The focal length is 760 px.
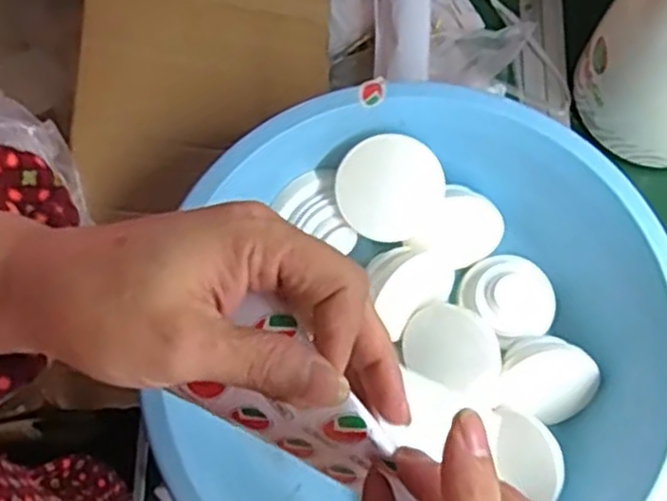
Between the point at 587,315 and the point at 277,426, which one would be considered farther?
the point at 587,315

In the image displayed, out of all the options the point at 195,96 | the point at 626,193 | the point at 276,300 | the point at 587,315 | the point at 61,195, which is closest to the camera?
the point at 276,300

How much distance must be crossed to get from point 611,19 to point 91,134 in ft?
1.465

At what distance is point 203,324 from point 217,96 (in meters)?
0.466

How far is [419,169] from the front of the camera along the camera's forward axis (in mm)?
593

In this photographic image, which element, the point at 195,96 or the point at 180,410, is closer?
the point at 180,410

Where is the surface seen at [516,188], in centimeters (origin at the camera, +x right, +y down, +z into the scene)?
(15.1, -5.1, 61.9)

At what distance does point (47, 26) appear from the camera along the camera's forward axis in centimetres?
89.3

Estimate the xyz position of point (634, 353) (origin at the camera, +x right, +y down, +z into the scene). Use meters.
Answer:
(0.231, 0.079, 0.573)

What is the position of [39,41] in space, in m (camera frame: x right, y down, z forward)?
(-0.345, -0.246, 0.906)

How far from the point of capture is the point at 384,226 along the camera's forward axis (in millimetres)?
611

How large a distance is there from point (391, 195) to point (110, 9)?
0.954 feet

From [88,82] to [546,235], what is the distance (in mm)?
402

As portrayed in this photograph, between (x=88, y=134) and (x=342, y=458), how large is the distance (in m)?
0.431

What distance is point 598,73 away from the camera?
0.636 m

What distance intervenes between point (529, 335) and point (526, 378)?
4.9cm

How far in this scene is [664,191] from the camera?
696mm

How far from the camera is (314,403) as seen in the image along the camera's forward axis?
27.2 centimetres

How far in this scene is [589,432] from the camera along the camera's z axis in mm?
599

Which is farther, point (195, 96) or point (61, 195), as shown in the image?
point (195, 96)

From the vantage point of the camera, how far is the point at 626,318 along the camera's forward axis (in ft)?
1.904

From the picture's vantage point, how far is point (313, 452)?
0.304 metres

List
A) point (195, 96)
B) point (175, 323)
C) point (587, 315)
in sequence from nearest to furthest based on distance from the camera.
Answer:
point (175, 323)
point (587, 315)
point (195, 96)
